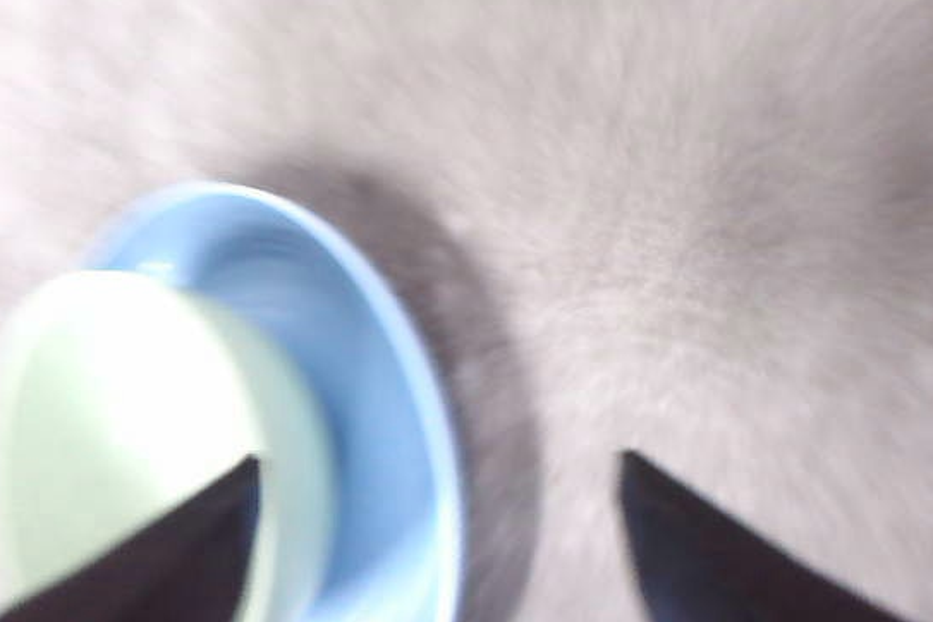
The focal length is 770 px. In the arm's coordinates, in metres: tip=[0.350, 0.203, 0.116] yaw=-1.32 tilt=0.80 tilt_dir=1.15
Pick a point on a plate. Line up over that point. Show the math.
Plate: at (250, 250)
Going straight down, the gripper lands at: (662, 438)
Error right in the picture ≈ -0.138 m
Error up in the picture ≈ 0.056 m
Picture right, in the arm's axes = (cos(yaw), sin(yaw)) = (cos(-1.32), sin(-1.32)) = (0.248, -0.969)
Picture up, in the arm's axes = (-sin(yaw), cos(yaw)) = (0.969, 0.248)
Move = error right · picture right + error up · picture up = -0.138 · (0.248, -0.969) + 0.056 · (0.969, 0.248) = (0.020, 0.148) m
Target = tip + move = (0.350, 0.203) + (0.020, 0.148) = (0.370, 0.351) m
Distance to move = √(0.020² + 0.148²) = 0.149 m
Lined up before the move (within 0.02 m)? 0.149 ≥ 0.02, so no
